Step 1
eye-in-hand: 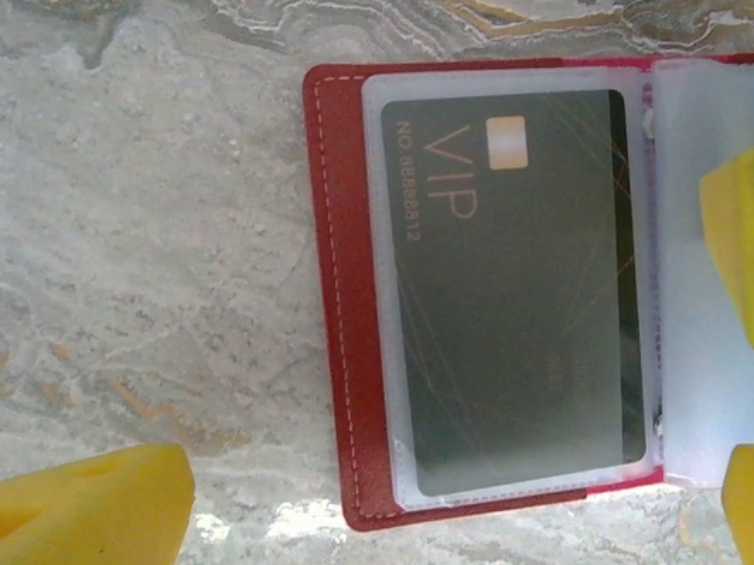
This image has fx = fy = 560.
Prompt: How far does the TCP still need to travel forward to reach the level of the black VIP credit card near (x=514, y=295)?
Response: 3.9cm

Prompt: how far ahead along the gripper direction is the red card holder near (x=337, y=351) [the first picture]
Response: 3.5cm

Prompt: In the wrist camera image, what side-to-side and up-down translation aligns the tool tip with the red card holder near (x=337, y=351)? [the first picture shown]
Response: Left: 2.7cm, up: 0.1cm

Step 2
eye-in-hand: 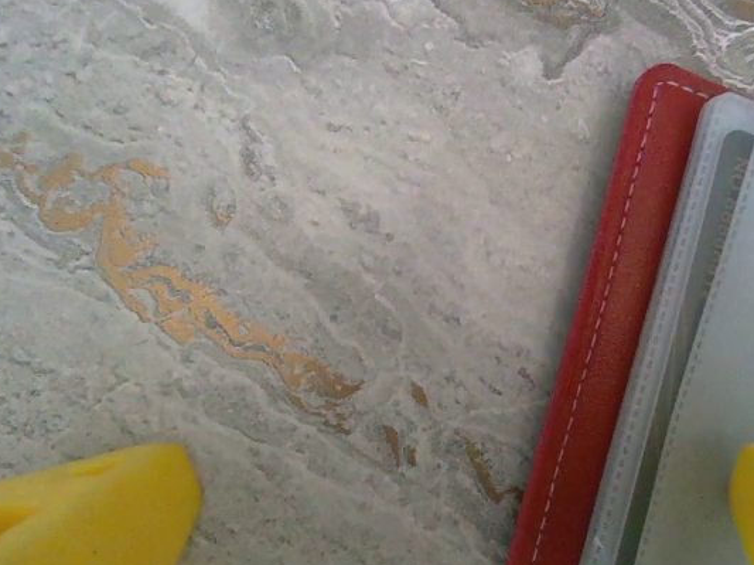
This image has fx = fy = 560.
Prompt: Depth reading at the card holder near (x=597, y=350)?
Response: 9.8cm

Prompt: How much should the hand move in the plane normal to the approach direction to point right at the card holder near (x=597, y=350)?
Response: Right: 2.5cm, up: 1.6cm

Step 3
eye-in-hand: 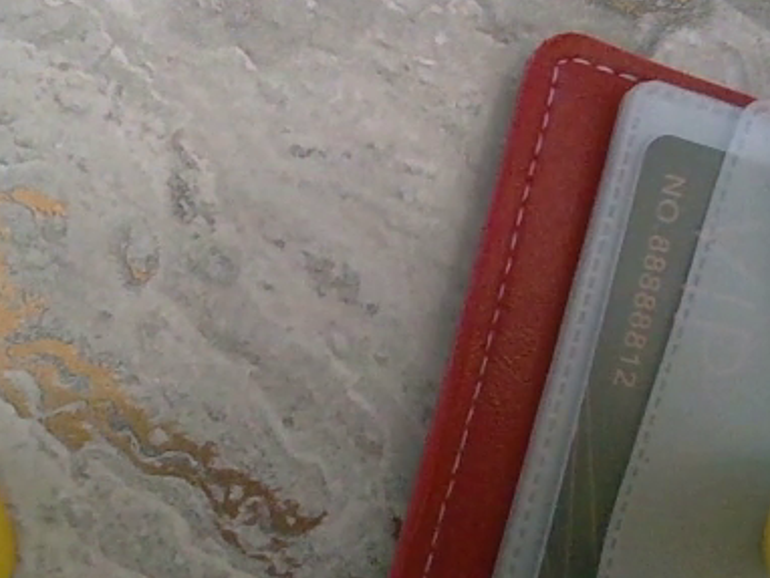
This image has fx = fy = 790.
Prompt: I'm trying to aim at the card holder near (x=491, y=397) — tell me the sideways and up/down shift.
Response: Right: 1.3cm, up: 1.0cm

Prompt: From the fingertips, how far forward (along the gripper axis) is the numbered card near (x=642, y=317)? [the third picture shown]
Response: 1.3cm

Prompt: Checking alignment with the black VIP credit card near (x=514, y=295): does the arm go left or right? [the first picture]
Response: Right

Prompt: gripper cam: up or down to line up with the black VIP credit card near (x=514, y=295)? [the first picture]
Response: Up

